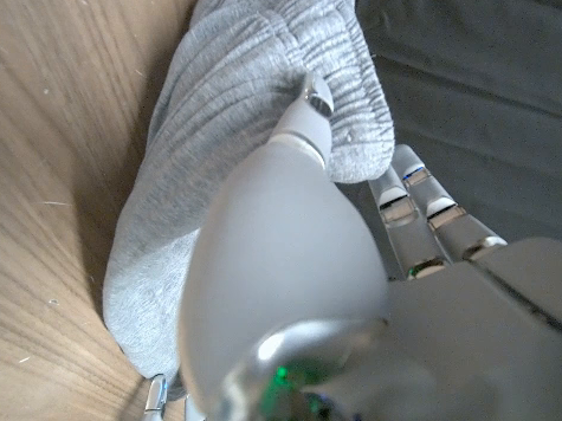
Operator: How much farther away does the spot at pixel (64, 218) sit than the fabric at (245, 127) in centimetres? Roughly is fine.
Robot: 4 cm
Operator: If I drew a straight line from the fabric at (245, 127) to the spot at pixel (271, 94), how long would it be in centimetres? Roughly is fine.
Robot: 2 cm
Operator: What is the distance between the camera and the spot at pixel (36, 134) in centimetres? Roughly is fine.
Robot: 14 cm
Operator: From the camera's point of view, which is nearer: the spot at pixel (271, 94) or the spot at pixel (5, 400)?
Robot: the spot at pixel (271, 94)
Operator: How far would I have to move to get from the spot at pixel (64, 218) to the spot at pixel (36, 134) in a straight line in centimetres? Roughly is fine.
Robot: 5 cm
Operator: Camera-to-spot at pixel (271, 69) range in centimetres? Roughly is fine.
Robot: 12 cm
